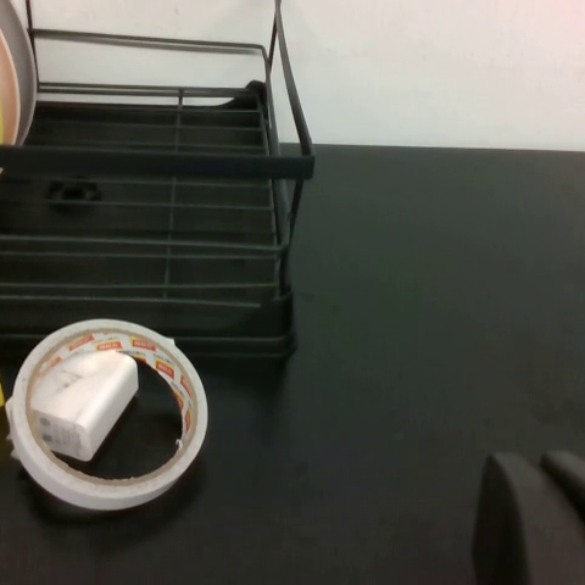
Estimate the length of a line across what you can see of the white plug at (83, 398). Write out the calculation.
Real span: about 4.3 cm
Endpoints: (45, 373), (116, 420)
Span in pixels = sqrt((116 - 45)^2 + (420 - 373)^2) = 85 px
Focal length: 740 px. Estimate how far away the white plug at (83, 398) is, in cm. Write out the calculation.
Distance from the camera = focal length * real span / span in pixels = 740 * 4.3 / 85 = 37.4 cm
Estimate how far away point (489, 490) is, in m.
0.11
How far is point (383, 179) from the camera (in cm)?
61.6
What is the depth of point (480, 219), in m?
0.58
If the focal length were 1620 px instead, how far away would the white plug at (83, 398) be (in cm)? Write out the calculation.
Distance from the camera = focal length * real span / span in pixels = 1620 * 4.3 / 85 = 82.0 cm
